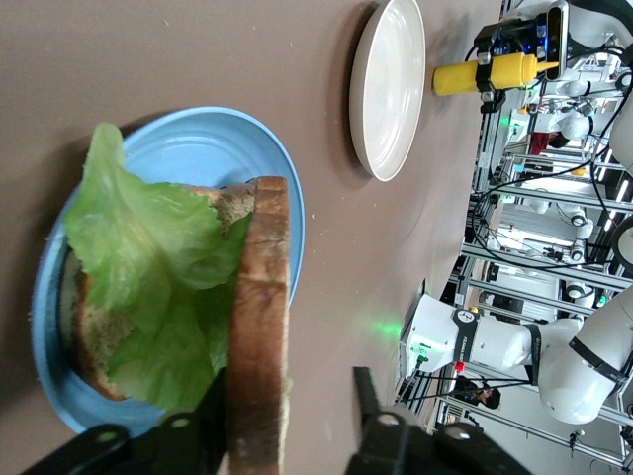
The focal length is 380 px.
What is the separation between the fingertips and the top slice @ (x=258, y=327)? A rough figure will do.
Estimated at 0.05 metres.

